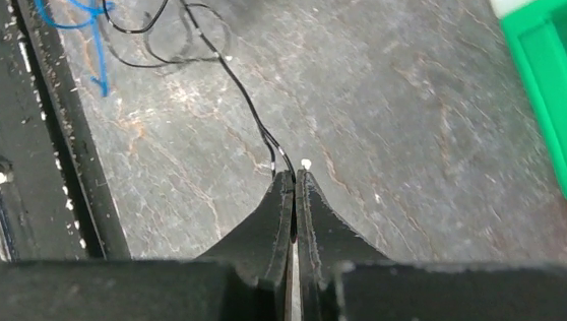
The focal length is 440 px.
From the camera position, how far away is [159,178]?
0.338 m

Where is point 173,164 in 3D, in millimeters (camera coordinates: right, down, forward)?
(-83, 2, 336)

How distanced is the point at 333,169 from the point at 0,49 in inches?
11.49

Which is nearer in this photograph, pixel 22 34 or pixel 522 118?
pixel 522 118

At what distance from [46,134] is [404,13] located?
0.293m

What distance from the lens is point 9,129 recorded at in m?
0.361

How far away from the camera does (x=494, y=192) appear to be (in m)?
0.293

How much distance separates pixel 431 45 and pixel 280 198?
231 mm

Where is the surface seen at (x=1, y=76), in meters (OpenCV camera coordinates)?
(-0.232, -0.069, 0.363)

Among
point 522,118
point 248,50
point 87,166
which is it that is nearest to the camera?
point 522,118

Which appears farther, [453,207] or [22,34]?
[22,34]

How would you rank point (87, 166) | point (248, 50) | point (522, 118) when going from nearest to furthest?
1. point (522, 118)
2. point (248, 50)
3. point (87, 166)

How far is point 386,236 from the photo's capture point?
30.7cm

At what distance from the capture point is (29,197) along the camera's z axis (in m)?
0.357

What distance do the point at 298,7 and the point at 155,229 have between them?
0.197 meters

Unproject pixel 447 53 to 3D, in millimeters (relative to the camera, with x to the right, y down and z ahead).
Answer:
(115, -75, 298)

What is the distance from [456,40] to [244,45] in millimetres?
153

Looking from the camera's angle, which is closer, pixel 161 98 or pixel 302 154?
pixel 302 154

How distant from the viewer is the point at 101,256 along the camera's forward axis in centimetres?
35.1

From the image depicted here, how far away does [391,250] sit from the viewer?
30.6cm

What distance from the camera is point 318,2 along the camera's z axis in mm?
315

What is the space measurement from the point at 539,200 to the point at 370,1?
17.9 centimetres

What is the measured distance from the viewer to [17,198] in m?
0.359
